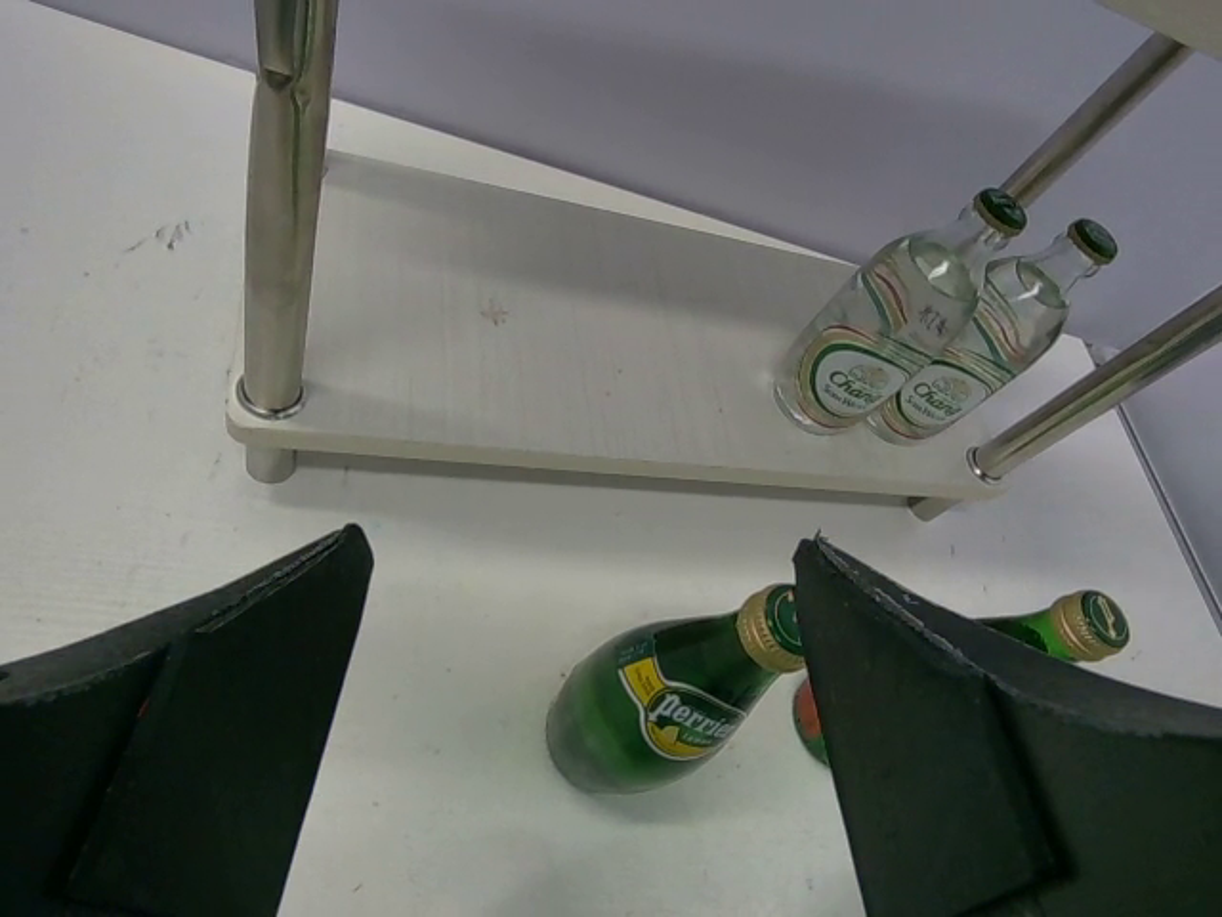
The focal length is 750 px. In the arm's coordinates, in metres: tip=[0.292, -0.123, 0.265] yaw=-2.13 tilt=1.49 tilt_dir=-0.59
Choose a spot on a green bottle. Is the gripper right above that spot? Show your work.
Green bottle: at (652, 705)
Going straight down, the gripper lands at: (378, 786)
Error right in the image ~ 0.085 m
Error up in the image ~ 0.018 m
Image right, in the arm's axes = (cos(yaw), sin(yaw)) = (cos(-2.13), sin(-2.13)) = (-0.531, -0.848)
Image up, in the arm's axes = (-sin(yaw), cos(yaw)) = (0.848, -0.531)
Move = error right * image right + error up * image up = 0.085 * (-0.531, -0.848) + 0.018 * (0.848, -0.531) = (-0.030, -0.082) m
New position = tip + move = (0.292, -0.123) + (-0.030, -0.082) = (0.262, -0.205) m
Length of the move = sqrt((-0.030)**2 + (-0.082)**2) = 0.087 m
Lined up (within 0.02 m)? 0.087 >= 0.02, so no
